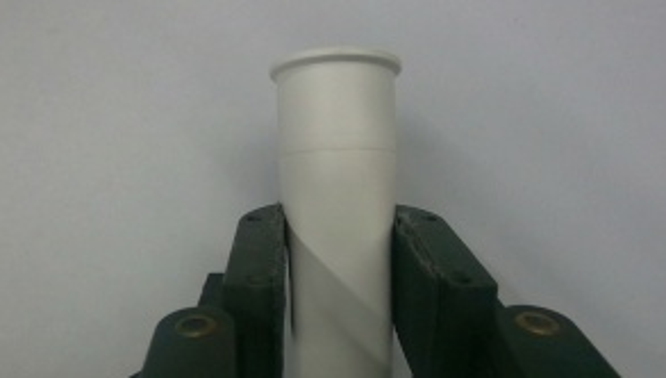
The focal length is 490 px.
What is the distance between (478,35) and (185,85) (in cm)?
8.1

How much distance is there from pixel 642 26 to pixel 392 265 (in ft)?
0.355

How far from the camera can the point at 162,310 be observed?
0.113 m

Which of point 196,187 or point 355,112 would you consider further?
point 196,187

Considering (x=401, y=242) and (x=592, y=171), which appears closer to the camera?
(x=401, y=242)

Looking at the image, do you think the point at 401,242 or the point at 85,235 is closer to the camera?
the point at 401,242

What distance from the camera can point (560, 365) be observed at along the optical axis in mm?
63

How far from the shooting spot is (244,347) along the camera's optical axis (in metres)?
0.071

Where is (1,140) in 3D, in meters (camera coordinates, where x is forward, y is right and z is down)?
(0.122, -0.086, -0.013)

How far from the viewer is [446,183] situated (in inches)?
5.03

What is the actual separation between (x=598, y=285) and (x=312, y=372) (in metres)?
0.077

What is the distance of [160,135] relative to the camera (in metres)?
0.126

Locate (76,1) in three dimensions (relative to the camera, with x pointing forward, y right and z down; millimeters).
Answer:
(136, -72, -53)

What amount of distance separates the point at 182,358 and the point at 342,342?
0.033m

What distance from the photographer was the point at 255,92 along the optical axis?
132 millimetres

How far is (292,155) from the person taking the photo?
0.089 m

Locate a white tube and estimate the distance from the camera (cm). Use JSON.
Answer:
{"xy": [335, 228], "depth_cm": 8.7}

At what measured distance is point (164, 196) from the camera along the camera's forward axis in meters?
0.121
